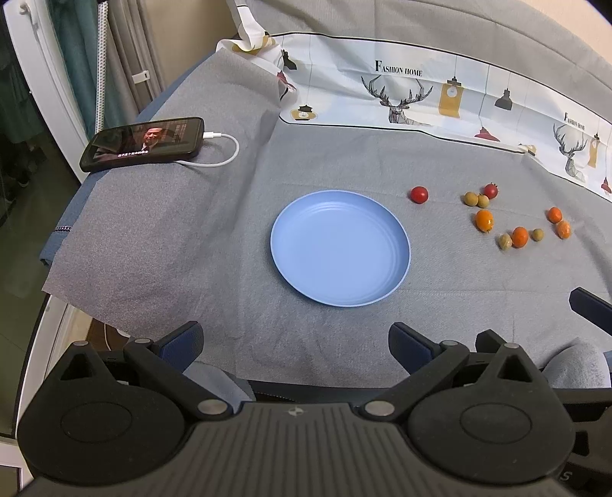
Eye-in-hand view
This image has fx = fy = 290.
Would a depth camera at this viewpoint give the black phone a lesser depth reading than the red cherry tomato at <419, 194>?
Yes

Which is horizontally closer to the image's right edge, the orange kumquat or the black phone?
The orange kumquat

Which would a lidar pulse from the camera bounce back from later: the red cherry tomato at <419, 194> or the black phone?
The red cherry tomato

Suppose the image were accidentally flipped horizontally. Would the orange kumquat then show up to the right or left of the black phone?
Left

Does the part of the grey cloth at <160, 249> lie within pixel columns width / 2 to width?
No

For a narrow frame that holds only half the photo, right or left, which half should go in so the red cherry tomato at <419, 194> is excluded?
Left

